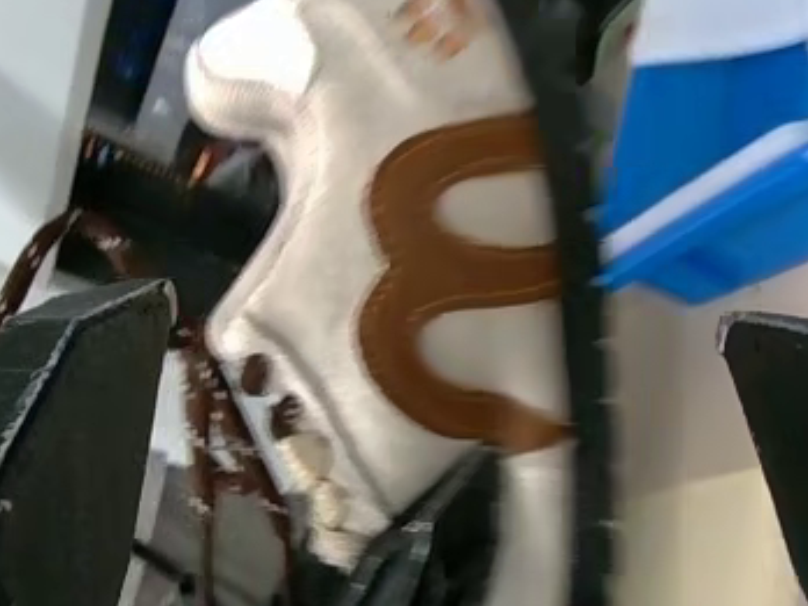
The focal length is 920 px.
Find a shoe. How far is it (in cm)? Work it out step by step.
Pixel: (414, 307)
Edges: (207, 333), (600, 299)
Size in pixels = sqrt((600 - 207)^2 + (333 - 299)^2) = 394 px
Real size: about 6.5 cm
Distance = focal length * real size / size in pixels = 920 * 6.5 / 394 = 15.2 cm
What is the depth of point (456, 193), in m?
0.15
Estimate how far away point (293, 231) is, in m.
0.15
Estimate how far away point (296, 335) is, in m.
0.15
